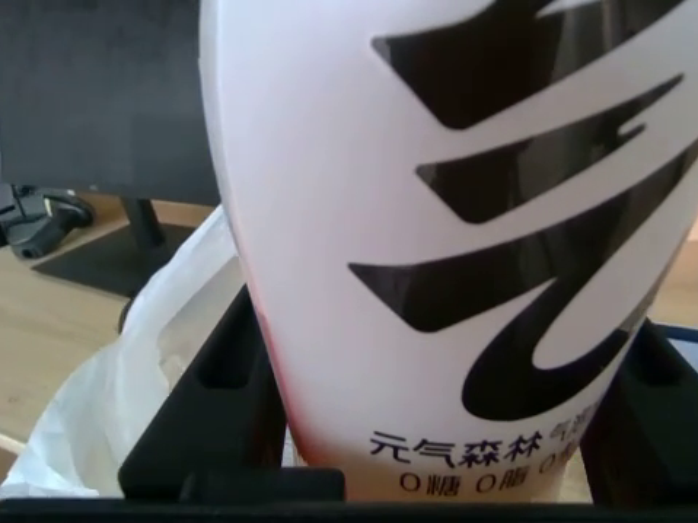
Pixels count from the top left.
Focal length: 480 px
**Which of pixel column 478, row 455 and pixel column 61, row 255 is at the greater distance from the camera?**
pixel column 61, row 255

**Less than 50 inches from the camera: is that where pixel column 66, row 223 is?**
Yes

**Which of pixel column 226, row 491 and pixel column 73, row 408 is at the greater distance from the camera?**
pixel column 73, row 408

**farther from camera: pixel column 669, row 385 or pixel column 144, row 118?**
pixel column 144, row 118

